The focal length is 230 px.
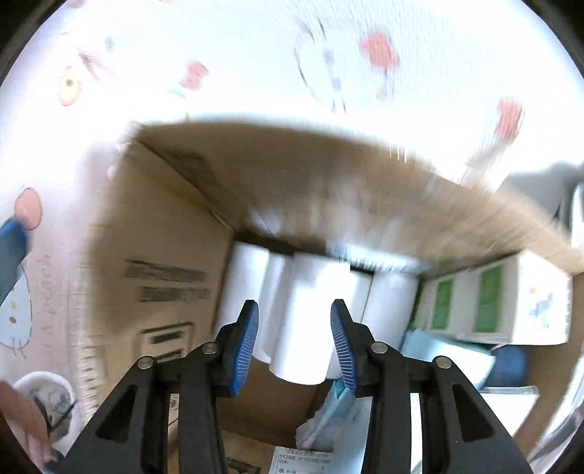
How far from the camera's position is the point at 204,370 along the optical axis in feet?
0.228

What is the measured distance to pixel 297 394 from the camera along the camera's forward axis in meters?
0.231

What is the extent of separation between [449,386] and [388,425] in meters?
0.034

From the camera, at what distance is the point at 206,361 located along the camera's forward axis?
7.5 centimetres

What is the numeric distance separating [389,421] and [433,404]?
28 mm

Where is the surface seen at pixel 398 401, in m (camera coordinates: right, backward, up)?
(0.036, -0.056, -0.052)

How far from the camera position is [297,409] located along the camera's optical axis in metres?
0.226

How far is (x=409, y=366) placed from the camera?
7.8 cm

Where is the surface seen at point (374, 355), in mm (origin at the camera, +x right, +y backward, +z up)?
(35, -83, -47)

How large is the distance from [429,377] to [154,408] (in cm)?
11.0

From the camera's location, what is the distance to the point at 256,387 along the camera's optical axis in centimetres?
23.9

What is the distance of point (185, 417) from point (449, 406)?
0.292ft

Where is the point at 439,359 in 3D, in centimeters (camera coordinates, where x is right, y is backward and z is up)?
(6.6, -7.6, -5.1)

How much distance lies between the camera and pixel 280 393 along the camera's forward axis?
234mm

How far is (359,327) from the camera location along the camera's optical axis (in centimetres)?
10.6

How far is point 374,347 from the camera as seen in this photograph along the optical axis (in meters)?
0.088
